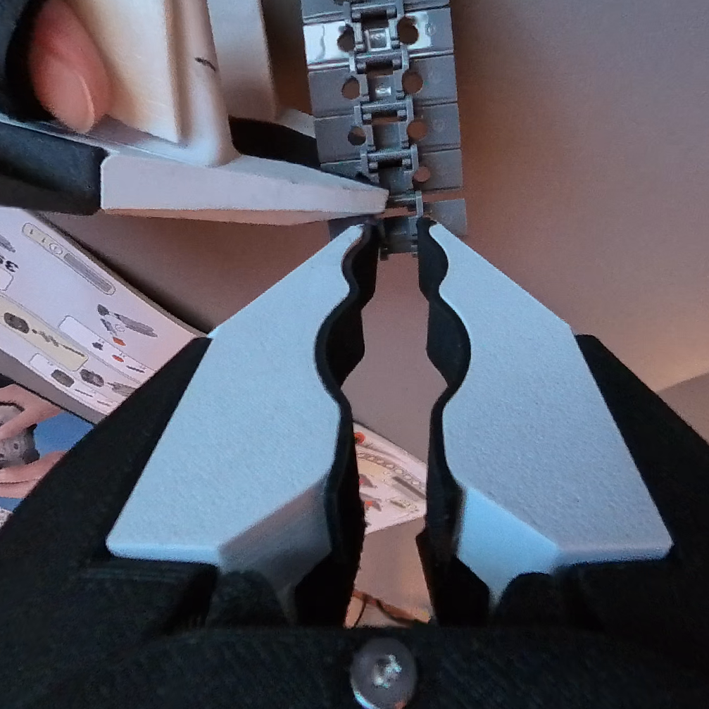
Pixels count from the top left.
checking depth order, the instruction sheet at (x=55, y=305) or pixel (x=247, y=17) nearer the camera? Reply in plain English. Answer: Looking at the instruction sheet at (x=55, y=305) and pixel (x=247, y=17), what sits nearer the lens is pixel (x=247, y=17).
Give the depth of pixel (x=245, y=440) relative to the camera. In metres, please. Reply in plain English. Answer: From where the picture was taken, pixel (x=245, y=440) is about 0.081 metres away.
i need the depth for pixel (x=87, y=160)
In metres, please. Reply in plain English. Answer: The depth of pixel (x=87, y=160) is 0.120 metres.
